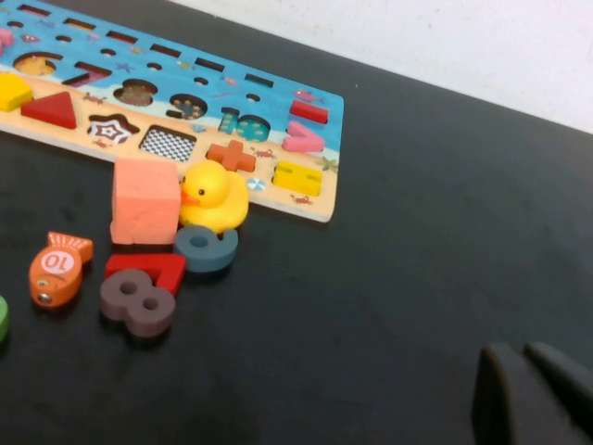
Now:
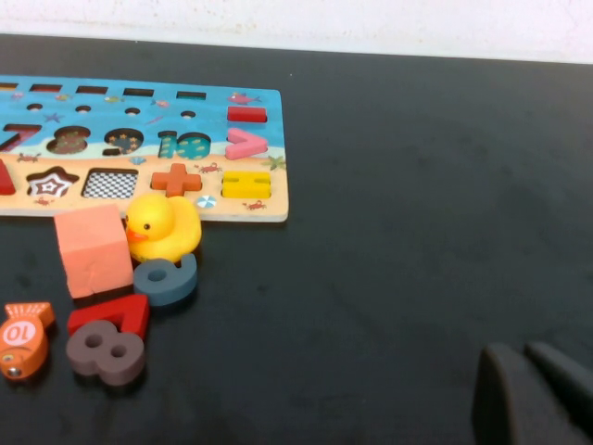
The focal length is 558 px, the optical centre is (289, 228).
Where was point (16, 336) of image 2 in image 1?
[54, 265]
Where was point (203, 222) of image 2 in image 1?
[249, 203]
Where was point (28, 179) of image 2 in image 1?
[90, 119]
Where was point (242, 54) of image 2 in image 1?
[313, 54]
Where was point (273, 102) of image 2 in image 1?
[336, 107]
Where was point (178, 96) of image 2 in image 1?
[246, 78]
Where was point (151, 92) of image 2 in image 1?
[222, 67]
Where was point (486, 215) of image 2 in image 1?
[522, 267]
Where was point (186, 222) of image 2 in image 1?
[237, 199]
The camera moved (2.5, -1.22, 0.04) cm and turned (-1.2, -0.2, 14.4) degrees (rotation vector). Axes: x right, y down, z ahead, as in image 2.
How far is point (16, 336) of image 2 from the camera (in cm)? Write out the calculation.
Match in image 1: (54, 265)
Lens distortion: small
Corrected for the turn = (54, 265) rotated by (1.2, 0.2, -14.4) degrees = (72, 310)
Shift in x = 72 - 16 = 56 px
Pixels from centre = 72 - 289 = -217 px
Depth = (focal length * move right - pixels from centre * move ahead) / shift = (558 * 2.5 - (-217) * 0.04) / 56 = (1395 - (-8.68)) / 56 = 1403.68 / 56 = 25.1 cm
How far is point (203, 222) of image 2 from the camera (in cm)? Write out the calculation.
Match in image 1: (249, 203)
Lens distortion: small
Corrected for the turn = (249, 203) rotated by (1.2, 0.2, -14.4) degrees = (244, 202)
Shift in x = 244 - 203 = 41 px
Pixels from centre = 244 - 289 = -45 px
Depth = (focal length * move right - pixels from centre * move ahead) / shift = (558 * 2.5 - (-45) * 0.04) / 41 = (1395 - (-1.8)) / 41 = 1396.8 / 41 = 34.1 cm
